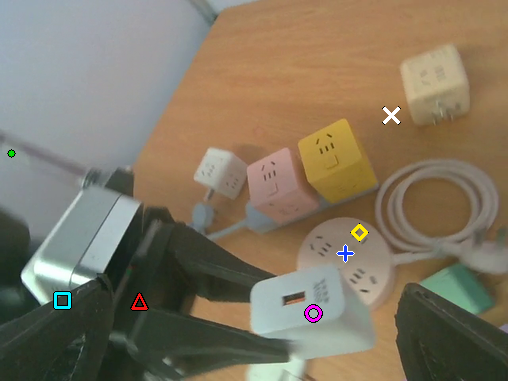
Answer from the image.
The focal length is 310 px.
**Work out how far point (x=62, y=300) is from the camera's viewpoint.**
It's roughly 3.0 inches from the lens.

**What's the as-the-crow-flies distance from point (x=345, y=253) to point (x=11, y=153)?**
The distance is about 24.8 inches.

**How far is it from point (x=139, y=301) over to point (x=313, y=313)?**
About 3.4 inches apart.

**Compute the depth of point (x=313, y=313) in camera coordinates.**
5.7 inches, roughly.

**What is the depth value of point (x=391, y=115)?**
Around 15.6 inches.

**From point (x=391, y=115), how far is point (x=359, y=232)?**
Somewhere around 6.6 inches.

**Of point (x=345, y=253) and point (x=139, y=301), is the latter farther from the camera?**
no

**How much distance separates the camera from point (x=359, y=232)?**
About 12.9 inches from the camera.

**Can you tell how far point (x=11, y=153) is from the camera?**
Point (x=11, y=153) sits about 23.2 inches away.

